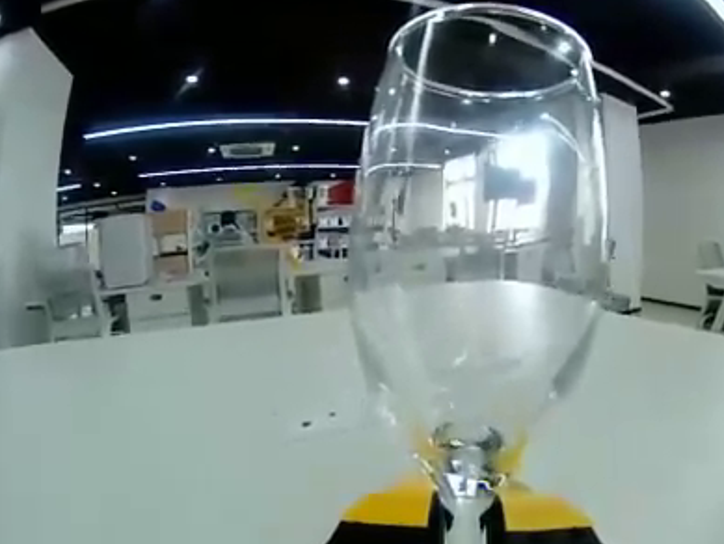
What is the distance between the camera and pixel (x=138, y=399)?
~45.6 cm.
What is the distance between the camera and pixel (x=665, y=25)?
~209.5 cm.
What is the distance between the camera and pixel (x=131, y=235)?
~199.4 cm.
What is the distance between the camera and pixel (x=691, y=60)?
~241.5 cm.
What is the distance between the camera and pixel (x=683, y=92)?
~305.1 cm.
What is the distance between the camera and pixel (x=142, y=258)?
~202.4 cm.
